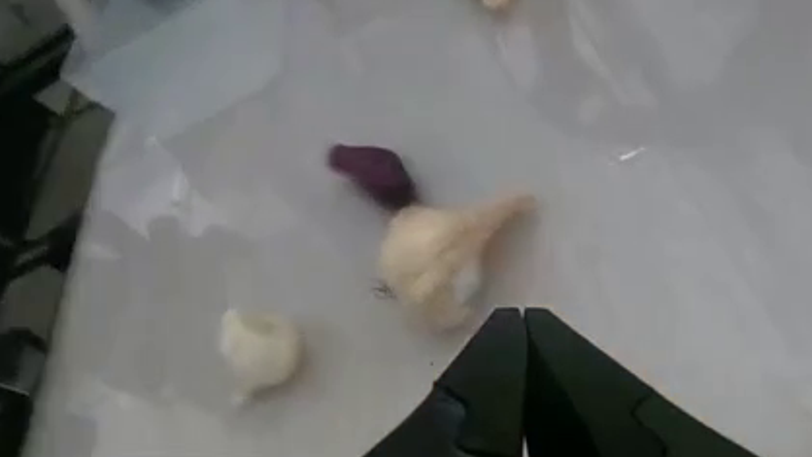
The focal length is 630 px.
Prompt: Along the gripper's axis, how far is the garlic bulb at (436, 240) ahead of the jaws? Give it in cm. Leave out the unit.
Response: 10.9

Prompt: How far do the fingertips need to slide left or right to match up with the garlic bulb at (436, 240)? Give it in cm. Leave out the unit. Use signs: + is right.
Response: -2.1

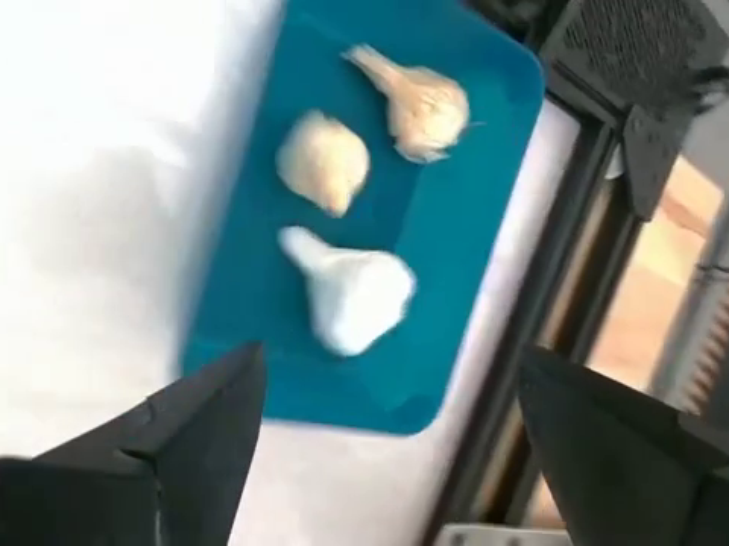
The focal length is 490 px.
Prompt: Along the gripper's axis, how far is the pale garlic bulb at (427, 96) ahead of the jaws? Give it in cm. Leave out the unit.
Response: 15.3

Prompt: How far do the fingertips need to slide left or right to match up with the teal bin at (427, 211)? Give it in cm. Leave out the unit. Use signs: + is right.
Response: 3.3

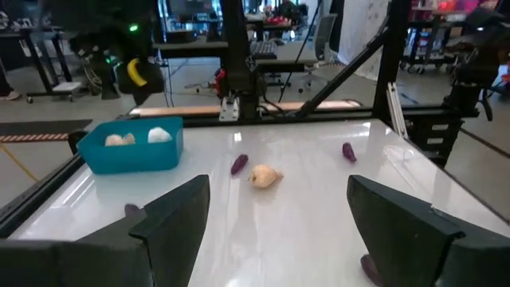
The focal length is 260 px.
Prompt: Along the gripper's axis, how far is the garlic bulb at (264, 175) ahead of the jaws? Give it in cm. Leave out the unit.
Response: 30.5

